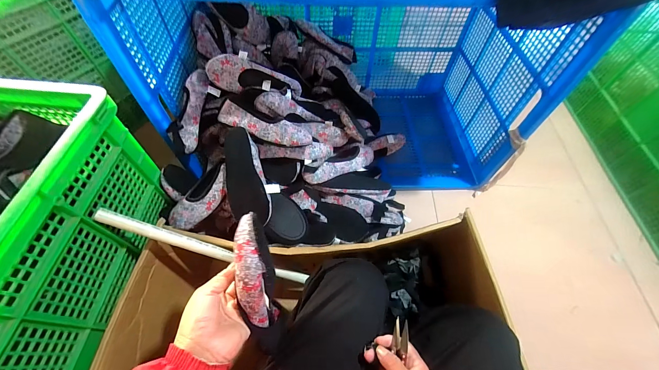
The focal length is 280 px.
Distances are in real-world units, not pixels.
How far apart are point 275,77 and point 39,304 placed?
2.199 feet

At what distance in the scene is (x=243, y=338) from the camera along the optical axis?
0.343 meters

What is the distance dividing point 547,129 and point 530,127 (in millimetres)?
863

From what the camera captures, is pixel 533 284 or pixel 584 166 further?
pixel 584 166

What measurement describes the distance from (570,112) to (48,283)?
6.300 ft

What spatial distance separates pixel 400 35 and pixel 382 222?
0.796 meters

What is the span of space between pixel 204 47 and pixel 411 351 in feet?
3.155

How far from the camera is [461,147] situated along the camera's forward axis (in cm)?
115.4

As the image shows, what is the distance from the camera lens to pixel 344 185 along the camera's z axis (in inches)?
35.28

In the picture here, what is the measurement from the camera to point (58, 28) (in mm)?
807

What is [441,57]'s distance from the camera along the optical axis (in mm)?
1178

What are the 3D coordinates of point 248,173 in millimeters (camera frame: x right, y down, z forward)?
(-194, -29, 670)

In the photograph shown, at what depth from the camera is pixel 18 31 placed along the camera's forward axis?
2.440ft

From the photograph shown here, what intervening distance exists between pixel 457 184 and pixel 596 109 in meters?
0.827

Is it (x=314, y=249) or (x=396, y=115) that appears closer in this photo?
(x=314, y=249)

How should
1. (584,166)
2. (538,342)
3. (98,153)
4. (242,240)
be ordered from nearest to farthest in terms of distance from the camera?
(242,240) → (98,153) → (538,342) → (584,166)

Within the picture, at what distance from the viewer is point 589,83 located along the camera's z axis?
127.9 centimetres

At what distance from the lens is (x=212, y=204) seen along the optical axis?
0.669 metres

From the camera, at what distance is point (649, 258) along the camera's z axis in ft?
3.058

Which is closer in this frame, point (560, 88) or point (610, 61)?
point (560, 88)

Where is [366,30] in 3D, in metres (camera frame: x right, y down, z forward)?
(0.141, -0.595, 1.072)

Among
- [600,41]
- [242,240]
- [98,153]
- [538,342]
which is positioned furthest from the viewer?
[538,342]

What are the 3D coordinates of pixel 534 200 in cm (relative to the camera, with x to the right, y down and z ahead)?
(88.0, 6.8, 119.6)
